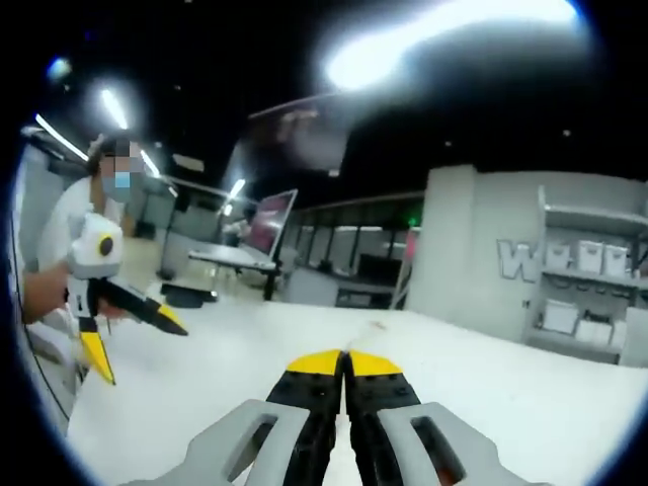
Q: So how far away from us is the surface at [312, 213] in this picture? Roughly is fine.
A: Around 4.8 m.
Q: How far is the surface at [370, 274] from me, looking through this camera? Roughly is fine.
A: Maybe 3.3 m.
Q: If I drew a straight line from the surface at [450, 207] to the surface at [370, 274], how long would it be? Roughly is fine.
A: It's about 1.6 m.
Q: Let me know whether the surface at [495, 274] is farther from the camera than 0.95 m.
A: yes
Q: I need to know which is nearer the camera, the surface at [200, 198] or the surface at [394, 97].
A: The closer one is the surface at [394, 97].
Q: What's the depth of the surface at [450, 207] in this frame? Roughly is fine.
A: Estimated at 2.6 m.
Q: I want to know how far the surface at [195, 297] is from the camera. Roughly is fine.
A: About 0.5 m.
